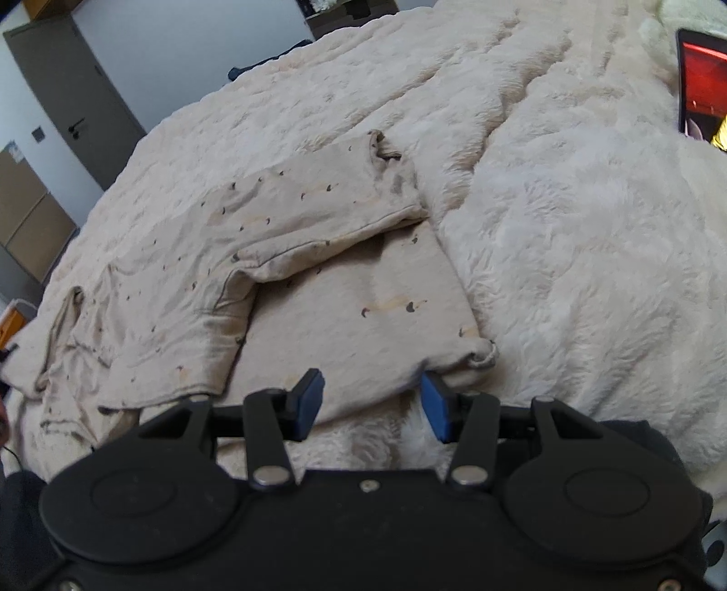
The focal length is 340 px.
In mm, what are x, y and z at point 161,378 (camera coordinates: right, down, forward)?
(-161, 57, 221)

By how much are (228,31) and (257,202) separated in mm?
2327

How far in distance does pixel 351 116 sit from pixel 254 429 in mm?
439

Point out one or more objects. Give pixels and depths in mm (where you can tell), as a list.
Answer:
- beige patterned garment (291, 282): 245 mm
- lit screen (702, 87)

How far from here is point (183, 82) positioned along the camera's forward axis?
1.82 meters

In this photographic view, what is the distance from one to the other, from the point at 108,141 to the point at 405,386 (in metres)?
2.80

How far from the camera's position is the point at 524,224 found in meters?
0.20

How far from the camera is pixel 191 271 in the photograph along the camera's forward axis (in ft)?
0.91

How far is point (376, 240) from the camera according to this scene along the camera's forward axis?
244mm

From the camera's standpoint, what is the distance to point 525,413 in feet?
0.28

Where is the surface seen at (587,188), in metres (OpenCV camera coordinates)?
(0.155, -0.083, 0.195)

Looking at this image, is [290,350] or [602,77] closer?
[290,350]

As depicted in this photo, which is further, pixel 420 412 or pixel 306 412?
pixel 420 412

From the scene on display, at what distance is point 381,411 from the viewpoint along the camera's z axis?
173 millimetres

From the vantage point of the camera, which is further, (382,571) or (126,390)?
(126,390)

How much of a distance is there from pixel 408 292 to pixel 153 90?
111.99 inches

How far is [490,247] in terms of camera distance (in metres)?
0.20

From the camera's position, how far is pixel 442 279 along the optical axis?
19.5 cm
